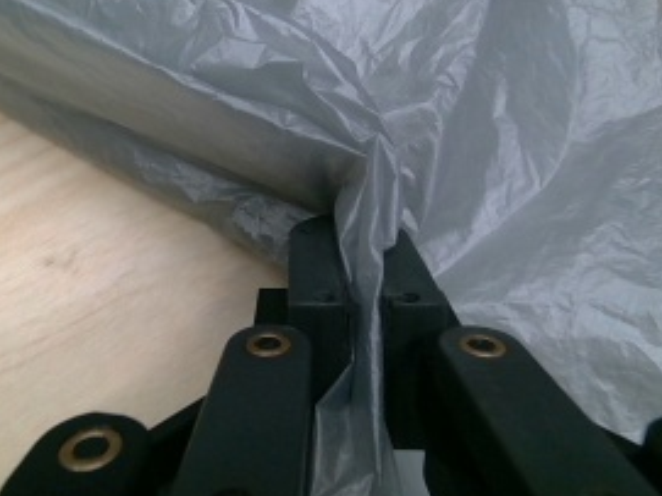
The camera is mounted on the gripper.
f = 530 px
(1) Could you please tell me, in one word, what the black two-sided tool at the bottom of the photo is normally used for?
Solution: Gripping
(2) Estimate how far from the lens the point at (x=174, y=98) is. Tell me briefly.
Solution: Relative to the camera, the point at (x=174, y=98) sits at a depth of 9.4 centimetres.
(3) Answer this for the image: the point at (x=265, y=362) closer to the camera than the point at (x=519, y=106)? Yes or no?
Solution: Yes.
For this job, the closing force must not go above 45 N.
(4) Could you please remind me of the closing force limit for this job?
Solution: 45 N
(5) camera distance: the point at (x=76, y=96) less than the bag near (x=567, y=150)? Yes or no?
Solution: Yes.
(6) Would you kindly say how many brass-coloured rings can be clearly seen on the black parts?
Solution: There are three brass-coloured rings clearly in view.
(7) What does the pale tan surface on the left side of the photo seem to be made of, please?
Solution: Light-coloured wood
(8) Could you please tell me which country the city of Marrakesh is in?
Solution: Morocco
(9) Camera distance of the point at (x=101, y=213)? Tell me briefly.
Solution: From where the picture was taken, the point at (x=101, y=213) is about 11.5 centimetres away.
